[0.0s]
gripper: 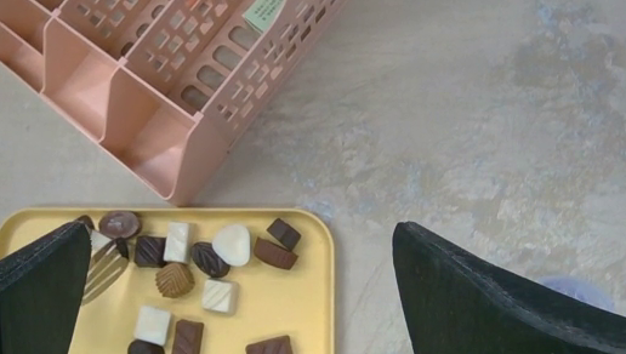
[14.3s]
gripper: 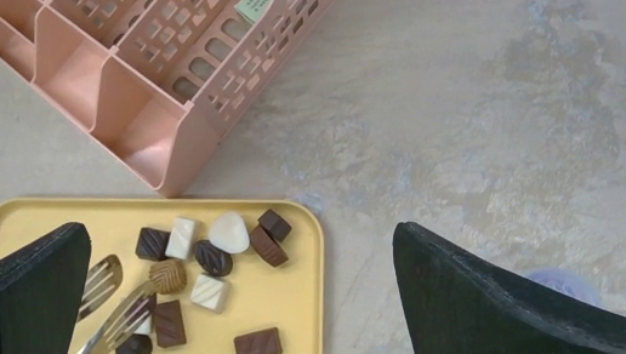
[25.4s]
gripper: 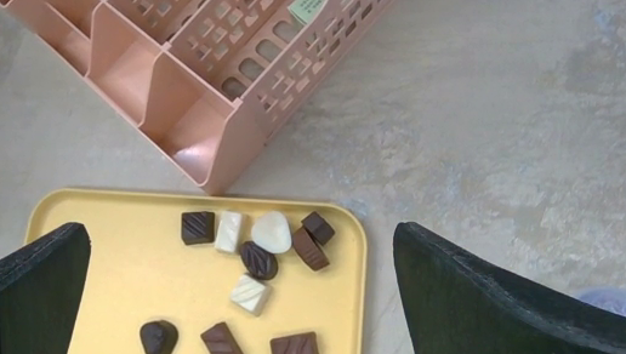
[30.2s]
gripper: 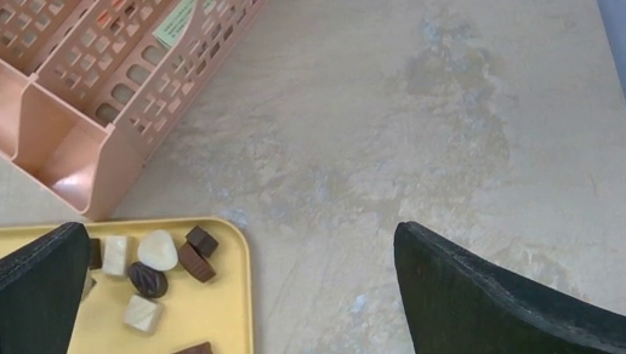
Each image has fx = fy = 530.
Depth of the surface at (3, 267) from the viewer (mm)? 98 mm.
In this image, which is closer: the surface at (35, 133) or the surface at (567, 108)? The surface at (35, 133).
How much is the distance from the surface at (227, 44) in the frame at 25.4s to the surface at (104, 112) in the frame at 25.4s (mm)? 142 mm.
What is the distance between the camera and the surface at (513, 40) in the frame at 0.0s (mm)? 461 mm.
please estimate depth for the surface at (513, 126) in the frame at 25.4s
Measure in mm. 437 mm.
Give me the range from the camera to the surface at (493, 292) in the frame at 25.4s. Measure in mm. 97 mm.
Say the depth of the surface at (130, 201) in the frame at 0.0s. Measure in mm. 456 mm.
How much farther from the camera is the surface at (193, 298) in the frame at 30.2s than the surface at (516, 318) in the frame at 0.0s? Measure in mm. 335 mm.
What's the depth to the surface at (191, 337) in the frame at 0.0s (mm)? 409 mm.
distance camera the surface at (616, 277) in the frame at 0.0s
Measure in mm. 412 mm.
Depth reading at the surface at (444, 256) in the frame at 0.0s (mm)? 118 mm.
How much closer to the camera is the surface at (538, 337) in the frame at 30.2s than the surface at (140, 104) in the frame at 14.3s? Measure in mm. 375 mm.
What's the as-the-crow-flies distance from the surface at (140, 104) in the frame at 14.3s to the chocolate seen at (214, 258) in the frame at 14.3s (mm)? 156 mm.
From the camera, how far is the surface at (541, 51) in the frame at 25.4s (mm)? 451 mm.
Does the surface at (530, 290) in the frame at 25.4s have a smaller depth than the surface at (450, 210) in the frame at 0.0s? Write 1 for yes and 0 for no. 1
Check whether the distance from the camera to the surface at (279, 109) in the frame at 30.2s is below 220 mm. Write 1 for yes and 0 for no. 0
